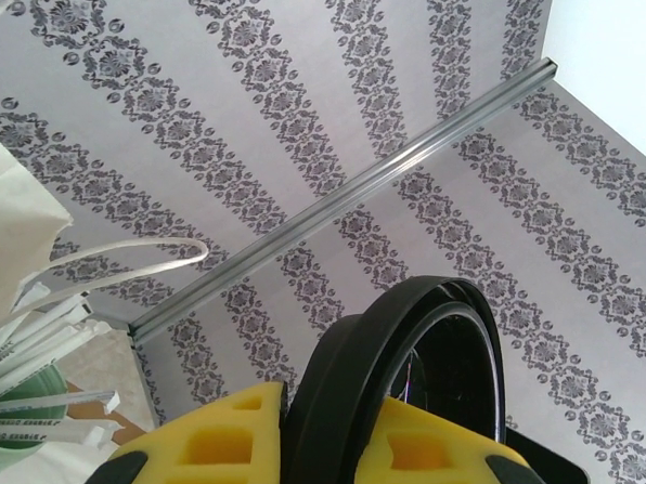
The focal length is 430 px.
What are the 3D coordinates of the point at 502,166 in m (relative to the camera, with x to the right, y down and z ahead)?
(0.328, -0.138, 0.788)

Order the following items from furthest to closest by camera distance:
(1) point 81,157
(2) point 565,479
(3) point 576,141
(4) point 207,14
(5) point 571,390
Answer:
(3) point 576,141 → (5) point 571,390 → (1) point 81,157 → (4) point 207,14 → (2) point 565,479

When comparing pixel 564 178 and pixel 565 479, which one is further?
pixel 564 178

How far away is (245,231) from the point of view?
0.80 metres

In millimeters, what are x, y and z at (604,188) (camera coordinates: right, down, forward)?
(475, -90, 726)

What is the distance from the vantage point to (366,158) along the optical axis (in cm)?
80.3

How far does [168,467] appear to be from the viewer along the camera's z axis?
60mm

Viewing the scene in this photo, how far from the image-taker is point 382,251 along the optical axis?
79.0 centimetres

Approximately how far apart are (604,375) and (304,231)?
0.54 metres

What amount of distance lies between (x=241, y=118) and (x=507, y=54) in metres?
0.50

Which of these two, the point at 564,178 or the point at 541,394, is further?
the point at 564,178

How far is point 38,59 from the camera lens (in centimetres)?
40.3

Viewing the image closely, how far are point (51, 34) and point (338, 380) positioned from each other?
0.47 m

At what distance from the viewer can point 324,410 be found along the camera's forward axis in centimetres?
6.5

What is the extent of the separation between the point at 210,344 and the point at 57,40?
1.890 ft

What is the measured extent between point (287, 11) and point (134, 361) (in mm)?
636

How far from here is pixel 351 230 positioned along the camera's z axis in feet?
2.70

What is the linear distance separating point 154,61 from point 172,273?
1.401 feet

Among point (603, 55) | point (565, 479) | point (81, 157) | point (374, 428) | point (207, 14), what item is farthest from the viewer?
point (603, 55)

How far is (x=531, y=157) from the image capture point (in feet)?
2.56

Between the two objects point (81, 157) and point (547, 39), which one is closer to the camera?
point (81, 157)

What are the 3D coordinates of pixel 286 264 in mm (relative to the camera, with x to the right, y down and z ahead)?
(-71, 45, 836)

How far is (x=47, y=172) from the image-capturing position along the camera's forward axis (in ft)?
1.64
